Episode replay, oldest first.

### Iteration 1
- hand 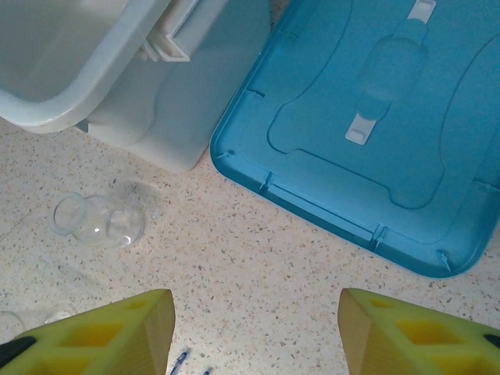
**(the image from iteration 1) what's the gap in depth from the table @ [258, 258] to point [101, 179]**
5.7 centimeters


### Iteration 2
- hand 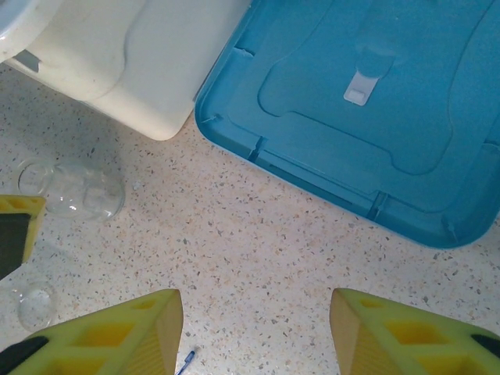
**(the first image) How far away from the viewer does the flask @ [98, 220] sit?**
25.7 centimeters

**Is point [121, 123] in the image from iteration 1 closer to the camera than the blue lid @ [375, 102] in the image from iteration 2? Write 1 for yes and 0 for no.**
1

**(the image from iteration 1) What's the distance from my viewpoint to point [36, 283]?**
31.5 centimeters

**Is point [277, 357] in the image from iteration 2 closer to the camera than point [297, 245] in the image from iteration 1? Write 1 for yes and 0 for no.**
1

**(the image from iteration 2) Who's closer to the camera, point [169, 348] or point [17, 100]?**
Point [169, 348]

